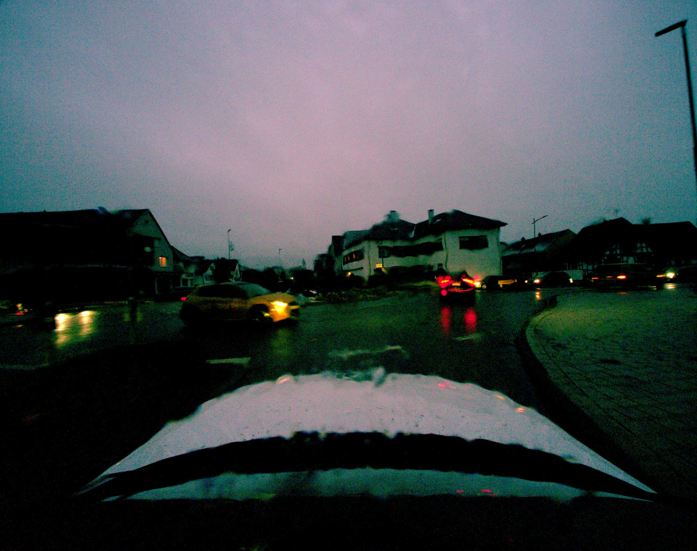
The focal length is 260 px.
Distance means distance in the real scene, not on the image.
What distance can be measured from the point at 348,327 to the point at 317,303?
5938 millimetres

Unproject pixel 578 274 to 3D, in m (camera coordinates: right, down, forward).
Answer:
(29.49, 0.09, 34.11)

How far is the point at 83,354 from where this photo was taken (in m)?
5.89

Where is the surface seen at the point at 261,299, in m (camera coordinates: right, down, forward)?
(-2.95, 0.82, 8.39)

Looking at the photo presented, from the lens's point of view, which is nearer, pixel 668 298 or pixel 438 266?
pixel 668 298

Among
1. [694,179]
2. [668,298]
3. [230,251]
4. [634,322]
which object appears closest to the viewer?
[634,322]

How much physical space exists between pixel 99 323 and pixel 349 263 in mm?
37876

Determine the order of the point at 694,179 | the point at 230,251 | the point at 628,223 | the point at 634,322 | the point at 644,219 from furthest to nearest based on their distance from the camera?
the point at 644,219
the point at 628,223
the point at 230,251
the point at 694,179
the point at 634,322

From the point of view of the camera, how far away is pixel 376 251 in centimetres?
3878

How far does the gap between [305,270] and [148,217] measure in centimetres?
3221

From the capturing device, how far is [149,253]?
3.90 metres

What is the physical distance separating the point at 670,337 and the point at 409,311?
6.63 metres

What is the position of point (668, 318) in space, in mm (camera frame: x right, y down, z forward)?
(7255, 1004, 6013)

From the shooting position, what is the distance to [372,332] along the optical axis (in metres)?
6.83

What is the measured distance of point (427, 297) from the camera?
15.7 m

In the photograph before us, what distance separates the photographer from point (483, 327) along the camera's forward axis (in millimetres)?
7034

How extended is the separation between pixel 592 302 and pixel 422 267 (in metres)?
29.3

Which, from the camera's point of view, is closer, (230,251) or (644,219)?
(230,251)

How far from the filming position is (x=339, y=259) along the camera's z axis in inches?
2259

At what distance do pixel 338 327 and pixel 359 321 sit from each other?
977 mm

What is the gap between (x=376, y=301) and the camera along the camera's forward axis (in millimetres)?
13797

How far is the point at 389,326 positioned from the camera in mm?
7559

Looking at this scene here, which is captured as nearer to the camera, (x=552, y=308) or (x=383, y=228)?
(x=552, y=308)
